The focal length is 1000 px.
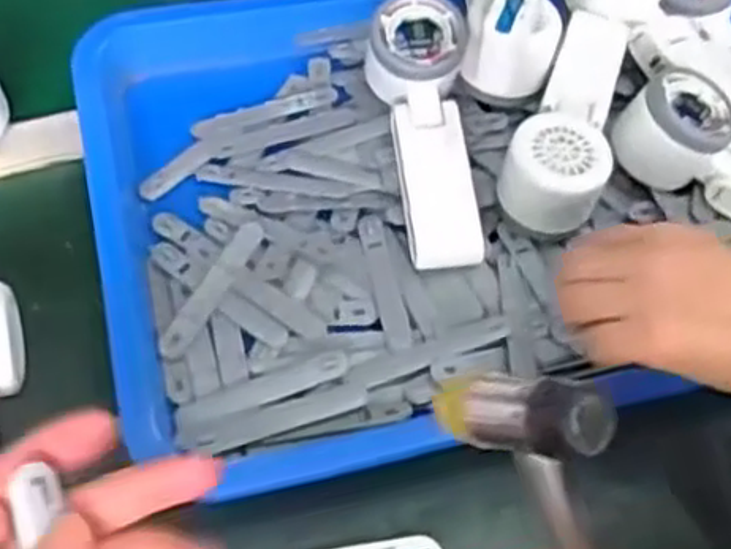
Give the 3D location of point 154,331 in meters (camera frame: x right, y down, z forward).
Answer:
(-0.114, 0.031, 0.541)

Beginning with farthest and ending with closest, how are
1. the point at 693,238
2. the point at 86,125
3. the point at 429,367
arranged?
the point at 86,125
the point at 429,367
the point at 693,238

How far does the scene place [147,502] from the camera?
33.2 cm

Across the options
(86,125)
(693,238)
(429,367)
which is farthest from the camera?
(86,125)

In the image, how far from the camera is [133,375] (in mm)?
495

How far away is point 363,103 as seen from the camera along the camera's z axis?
0.652m

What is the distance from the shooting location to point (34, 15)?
3.495 feet

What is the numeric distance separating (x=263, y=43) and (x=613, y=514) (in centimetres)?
36.8

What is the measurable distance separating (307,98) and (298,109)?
1.1cm

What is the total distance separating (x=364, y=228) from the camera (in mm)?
598

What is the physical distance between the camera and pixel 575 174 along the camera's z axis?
0.557m

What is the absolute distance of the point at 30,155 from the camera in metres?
0.619

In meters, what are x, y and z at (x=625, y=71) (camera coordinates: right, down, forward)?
(0.170, -0.132, 0.648)

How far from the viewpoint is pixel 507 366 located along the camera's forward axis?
1.766ft

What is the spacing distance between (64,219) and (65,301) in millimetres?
55

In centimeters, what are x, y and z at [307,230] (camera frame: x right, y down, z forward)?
(-3.4, -2.6, 59.2)

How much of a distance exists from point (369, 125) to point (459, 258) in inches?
4.84

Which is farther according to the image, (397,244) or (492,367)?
(397,244)

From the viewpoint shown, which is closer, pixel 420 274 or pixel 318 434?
pixel 318 434

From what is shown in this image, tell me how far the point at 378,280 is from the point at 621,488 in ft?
0.564

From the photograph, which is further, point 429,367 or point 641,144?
point 641,144

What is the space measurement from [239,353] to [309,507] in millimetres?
91

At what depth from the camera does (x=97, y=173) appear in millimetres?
564
